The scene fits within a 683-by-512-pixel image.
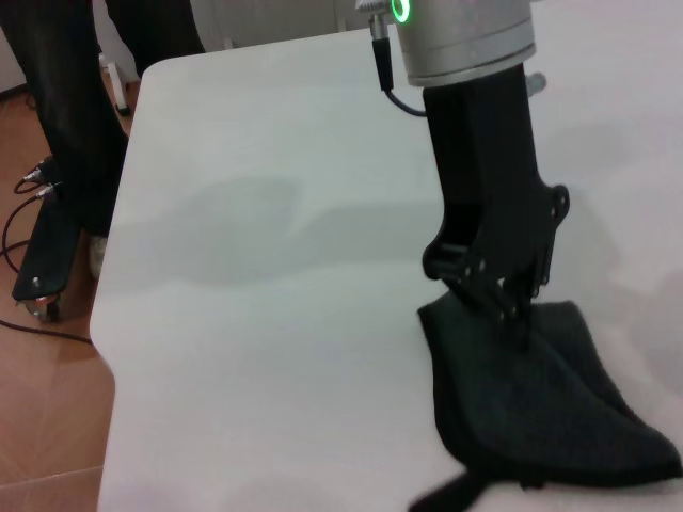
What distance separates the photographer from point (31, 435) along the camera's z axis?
3.851 ft

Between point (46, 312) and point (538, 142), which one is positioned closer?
point (538, 142)

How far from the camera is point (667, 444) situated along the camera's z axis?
1.084 ft

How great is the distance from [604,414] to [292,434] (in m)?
0.167

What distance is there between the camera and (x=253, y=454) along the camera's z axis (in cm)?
35.1

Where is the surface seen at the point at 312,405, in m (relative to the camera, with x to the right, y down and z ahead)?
(-0.021, 0.085, 0.369)

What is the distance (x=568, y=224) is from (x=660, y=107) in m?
0.170

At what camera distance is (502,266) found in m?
0.339

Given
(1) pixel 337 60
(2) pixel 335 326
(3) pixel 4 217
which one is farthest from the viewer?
(3) pixel 4 217

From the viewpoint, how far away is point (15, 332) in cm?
135.8

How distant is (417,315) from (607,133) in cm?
24.3

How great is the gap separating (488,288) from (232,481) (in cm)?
16.9

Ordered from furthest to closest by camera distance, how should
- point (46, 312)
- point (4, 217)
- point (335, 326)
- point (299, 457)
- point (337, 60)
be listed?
point (4, 217) > point (46, 312) > point (337, 60) > point (335, 326) > point (299, 457)

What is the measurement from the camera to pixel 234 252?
1.541 feet

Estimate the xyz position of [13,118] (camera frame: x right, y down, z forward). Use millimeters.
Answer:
(-1005, -417, 1956)

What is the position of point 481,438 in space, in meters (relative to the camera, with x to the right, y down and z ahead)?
(0.070, 0.096, 0.343)

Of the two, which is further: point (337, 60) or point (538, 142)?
point (337, 60)

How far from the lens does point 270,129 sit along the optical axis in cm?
58.3

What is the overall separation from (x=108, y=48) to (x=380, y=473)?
1884mm

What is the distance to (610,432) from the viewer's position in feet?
1.106

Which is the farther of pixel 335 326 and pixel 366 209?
pixel 366 209

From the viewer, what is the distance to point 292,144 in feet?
1.845

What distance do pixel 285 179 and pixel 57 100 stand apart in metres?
0.902
